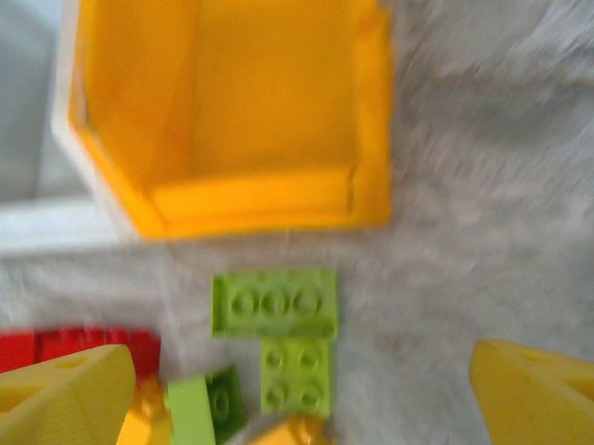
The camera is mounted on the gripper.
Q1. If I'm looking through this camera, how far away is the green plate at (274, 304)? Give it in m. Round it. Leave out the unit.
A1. 0.18

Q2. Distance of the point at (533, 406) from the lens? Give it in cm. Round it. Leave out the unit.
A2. 7

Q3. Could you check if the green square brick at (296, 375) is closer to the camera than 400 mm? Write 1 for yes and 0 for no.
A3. 1

